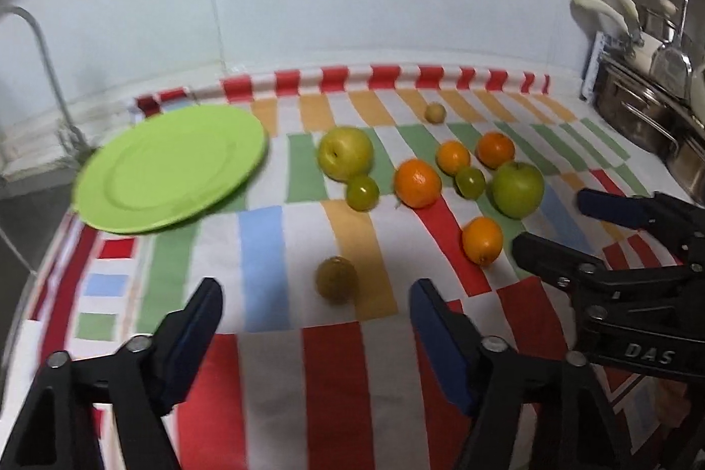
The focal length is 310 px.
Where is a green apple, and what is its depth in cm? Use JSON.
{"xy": [516, 187], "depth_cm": 21.6}
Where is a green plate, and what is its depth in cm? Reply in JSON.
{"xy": [178, 162], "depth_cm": 31.1}
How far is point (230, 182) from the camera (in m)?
0.261
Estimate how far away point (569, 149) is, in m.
0.324
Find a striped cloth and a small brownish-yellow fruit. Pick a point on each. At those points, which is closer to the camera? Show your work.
Striped cloth: at (318, 408), depth ≈ 14.2 cm
Small brownish-yellow fruit: at (334, 278), depth ≈ 18.3 cm
Comparison: 14.2 < 18.3
Closer: striped cloth
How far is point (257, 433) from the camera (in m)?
0.131
